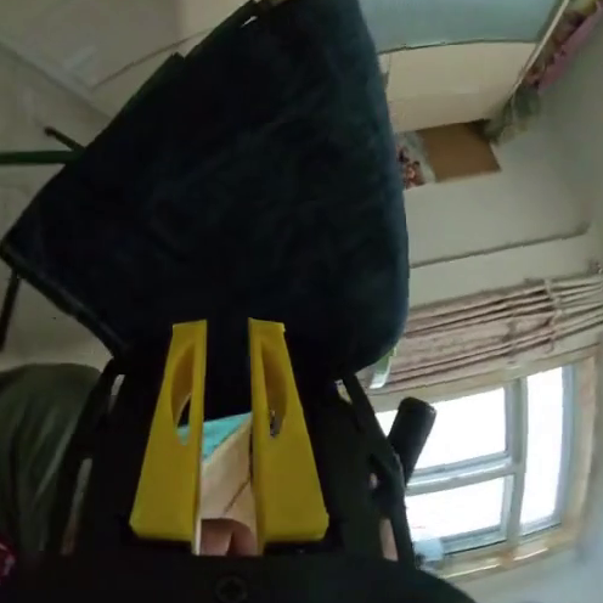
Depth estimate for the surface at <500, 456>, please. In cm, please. Its depth is about 283.1 cm.
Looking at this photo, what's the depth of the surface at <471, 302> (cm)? Around 246.2 cm.
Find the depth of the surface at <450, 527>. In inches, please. I'd estimate 113.8 in.
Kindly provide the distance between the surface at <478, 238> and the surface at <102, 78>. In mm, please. About 2736 mm apart.
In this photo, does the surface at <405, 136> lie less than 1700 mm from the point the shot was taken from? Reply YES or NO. NO
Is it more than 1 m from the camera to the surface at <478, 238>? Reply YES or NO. YES
